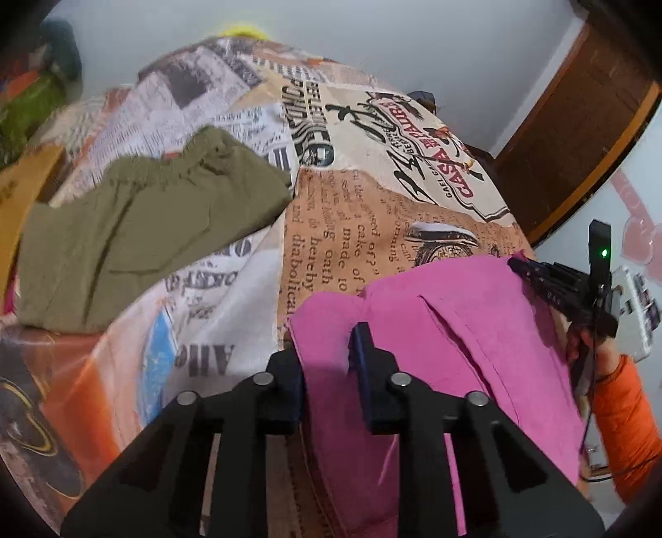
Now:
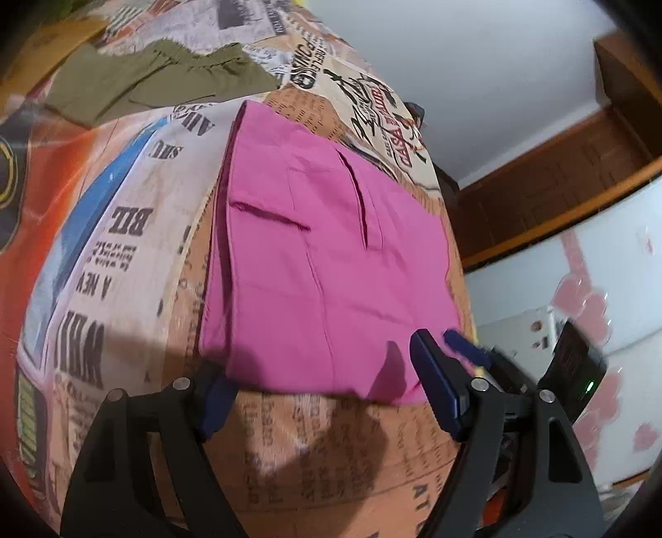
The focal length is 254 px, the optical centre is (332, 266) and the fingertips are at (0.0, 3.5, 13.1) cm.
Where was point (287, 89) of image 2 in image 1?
[306, 187]
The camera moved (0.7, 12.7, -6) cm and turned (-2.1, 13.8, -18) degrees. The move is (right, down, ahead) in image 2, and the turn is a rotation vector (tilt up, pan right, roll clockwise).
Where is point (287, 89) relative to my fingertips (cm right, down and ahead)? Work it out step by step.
Same point in image 1: (306, 187)
Lens distortion: too large to triangulate
Depth by eye: about 23.9 cm
Right of the camera: about -5.2 cm
Down from the camera: about -20.5 cm
From the fingertips = (right, down, depth) - fingertips = (-5.2, -20.5, 23.9) - (0.0, 3.5, 13.1) = (-5.2, -24.0, 10.8) cm
Between the fingers? no
